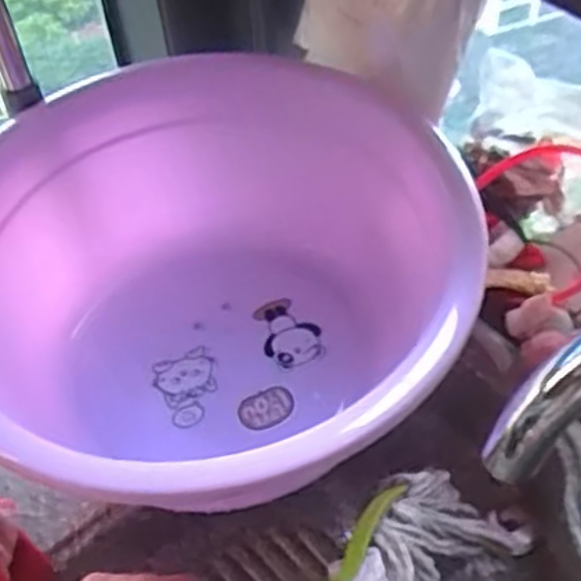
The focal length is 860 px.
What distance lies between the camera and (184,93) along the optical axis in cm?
72.1

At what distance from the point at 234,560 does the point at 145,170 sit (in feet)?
1.101

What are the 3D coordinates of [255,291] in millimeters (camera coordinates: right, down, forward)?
(-31, 1, 751)

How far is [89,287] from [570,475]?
0.414 m

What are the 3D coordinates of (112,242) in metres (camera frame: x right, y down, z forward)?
(-0.153, -0.041, 0.739)

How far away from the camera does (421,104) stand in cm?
67.5

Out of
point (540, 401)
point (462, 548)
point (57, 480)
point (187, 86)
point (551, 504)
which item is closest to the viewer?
point (540, 401)

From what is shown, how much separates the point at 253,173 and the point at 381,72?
0.140 m

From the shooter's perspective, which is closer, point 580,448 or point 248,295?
point 580,448

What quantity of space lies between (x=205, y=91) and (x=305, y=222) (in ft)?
0.452

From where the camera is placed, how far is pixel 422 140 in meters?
0.687

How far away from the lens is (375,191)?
72.3 cm

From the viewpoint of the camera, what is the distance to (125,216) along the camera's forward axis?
2.427ft

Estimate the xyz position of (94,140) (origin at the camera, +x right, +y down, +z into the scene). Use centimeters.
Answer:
(-16.2, -12.4, 71.6)

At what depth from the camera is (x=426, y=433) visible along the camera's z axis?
2.403 feet

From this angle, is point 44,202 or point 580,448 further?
point 44,202

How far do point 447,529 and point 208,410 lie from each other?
0.702ft

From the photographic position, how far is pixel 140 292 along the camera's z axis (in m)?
0.738

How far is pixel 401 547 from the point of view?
0.535m

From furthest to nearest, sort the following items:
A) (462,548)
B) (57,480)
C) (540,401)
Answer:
(462,548)
(57,480)
(540,401)

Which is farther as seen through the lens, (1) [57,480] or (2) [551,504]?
(2) [551,504]

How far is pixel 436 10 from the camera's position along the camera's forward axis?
631 mm

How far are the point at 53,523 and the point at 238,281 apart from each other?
0.257 metres
